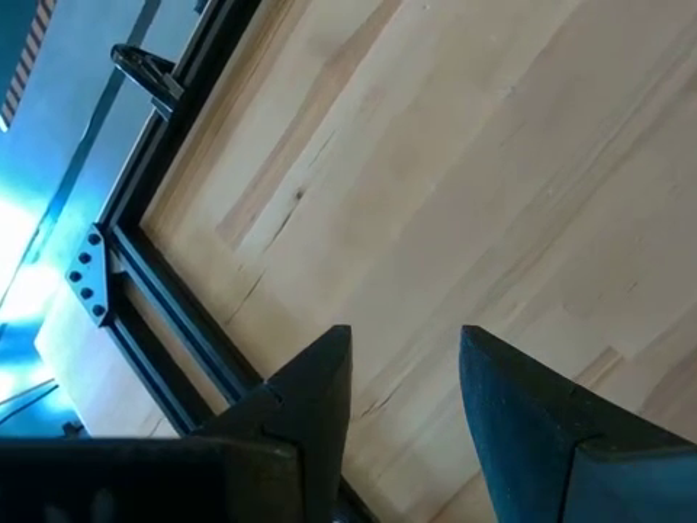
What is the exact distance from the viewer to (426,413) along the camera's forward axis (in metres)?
0.273

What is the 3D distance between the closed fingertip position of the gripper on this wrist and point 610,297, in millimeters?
162

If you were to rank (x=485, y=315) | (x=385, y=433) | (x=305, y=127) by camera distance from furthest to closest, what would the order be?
(x=305, y=127) → (x=385, y=433) → (x=485, y=315)

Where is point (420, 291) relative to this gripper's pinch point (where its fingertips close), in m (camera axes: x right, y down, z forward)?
(0.027, -0.003, 0.165)

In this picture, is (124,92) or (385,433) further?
(124,92)

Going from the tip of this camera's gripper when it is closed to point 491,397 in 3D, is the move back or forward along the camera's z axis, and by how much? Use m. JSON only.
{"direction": "back", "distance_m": 0.025}

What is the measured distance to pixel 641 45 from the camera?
0.216m

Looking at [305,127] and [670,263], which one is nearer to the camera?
[670,263]

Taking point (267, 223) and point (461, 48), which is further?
point (267, 223)

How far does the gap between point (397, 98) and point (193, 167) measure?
171 millimetres

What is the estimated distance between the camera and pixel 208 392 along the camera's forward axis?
354mm

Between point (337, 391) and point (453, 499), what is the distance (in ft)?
0.742

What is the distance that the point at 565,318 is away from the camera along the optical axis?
0.770 feet

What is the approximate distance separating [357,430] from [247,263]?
0.137 metres

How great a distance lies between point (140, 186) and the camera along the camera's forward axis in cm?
37.2

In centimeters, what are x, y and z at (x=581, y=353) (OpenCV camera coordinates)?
(11.8, 4.7, 23.1)

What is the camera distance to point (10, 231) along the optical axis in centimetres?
217.9

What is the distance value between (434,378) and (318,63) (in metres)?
0.211

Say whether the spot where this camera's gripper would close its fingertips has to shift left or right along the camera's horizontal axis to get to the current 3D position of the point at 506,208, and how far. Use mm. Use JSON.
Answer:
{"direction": "right", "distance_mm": 70}

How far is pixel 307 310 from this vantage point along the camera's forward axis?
0.313 m

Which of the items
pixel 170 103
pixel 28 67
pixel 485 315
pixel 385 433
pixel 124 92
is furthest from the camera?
pixel 28 67

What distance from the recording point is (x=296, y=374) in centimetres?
7.9

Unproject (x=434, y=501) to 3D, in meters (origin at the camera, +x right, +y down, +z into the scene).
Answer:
(0.051, 0.141, 0.270)

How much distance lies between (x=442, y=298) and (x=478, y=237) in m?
0.040

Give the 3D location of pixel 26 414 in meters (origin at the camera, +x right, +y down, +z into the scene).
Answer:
(-1.446, 0.691, 2.157)

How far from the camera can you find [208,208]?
35.6 cm
